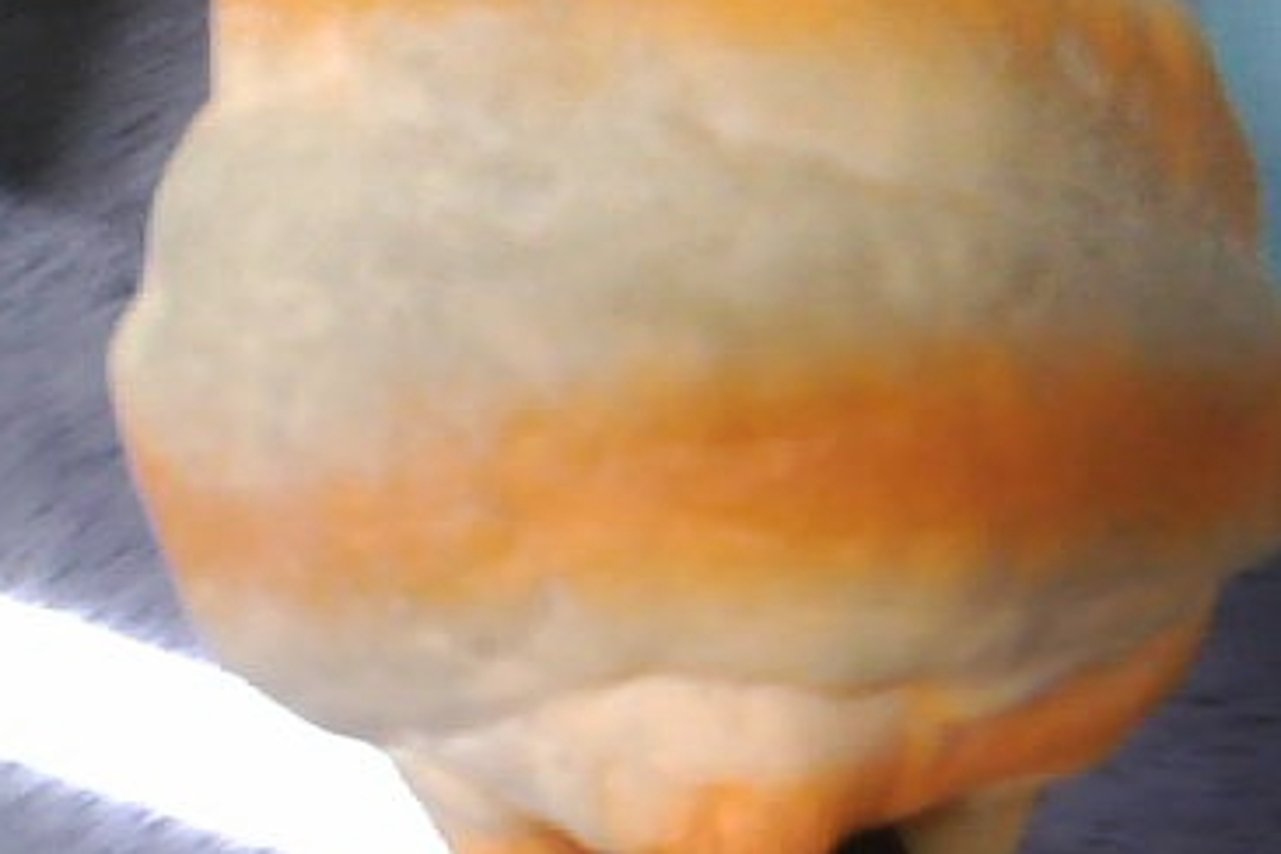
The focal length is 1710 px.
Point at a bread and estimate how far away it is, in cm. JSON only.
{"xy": [726, 390], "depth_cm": 9.8}
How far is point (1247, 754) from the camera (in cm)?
26.1
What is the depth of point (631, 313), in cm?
9.9
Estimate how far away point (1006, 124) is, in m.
0.11
